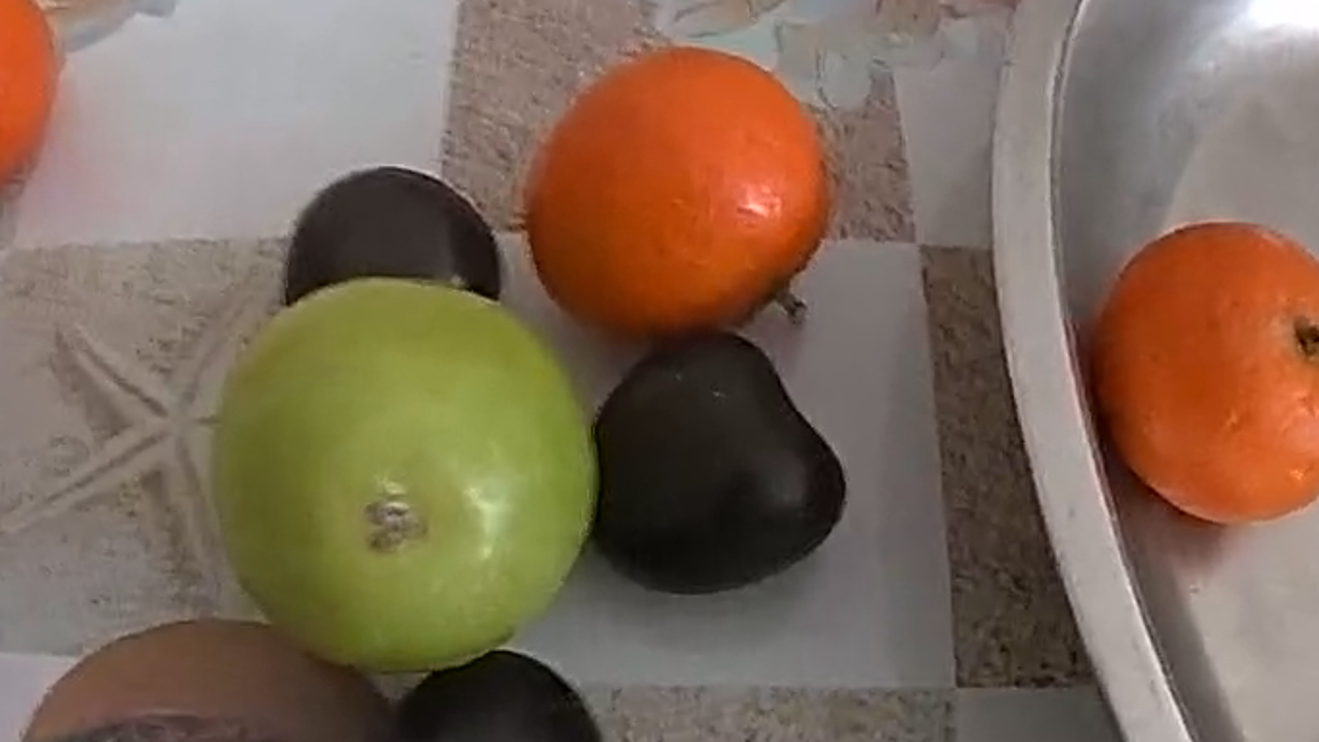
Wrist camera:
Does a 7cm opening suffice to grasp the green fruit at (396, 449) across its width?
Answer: yes
